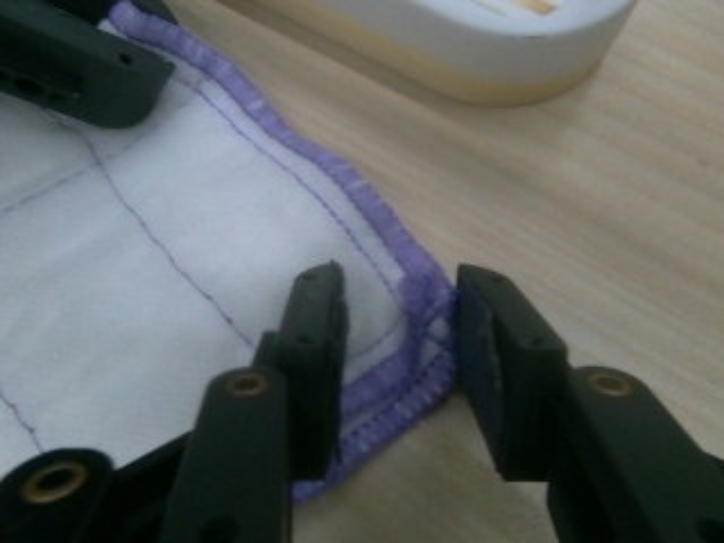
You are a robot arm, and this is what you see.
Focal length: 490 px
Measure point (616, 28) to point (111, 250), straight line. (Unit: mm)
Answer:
126
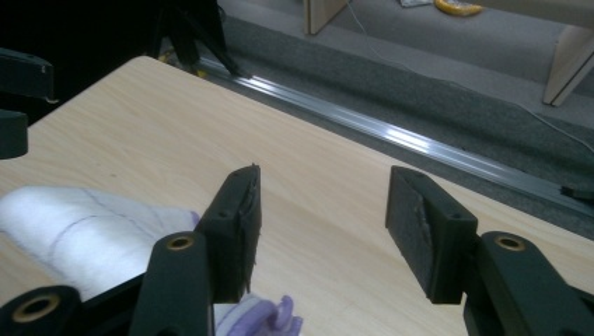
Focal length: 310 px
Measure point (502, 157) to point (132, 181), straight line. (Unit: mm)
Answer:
1231
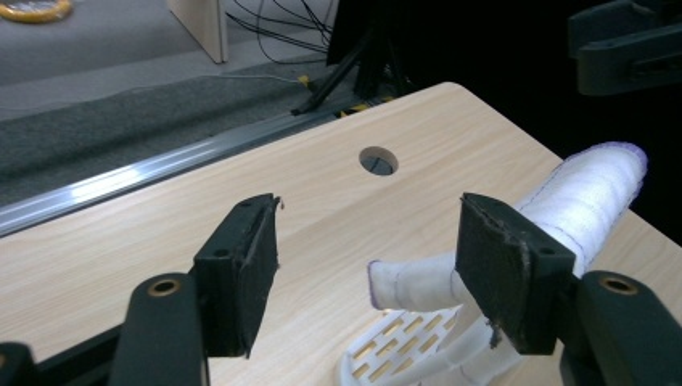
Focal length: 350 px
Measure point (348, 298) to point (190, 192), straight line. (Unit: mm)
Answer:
185
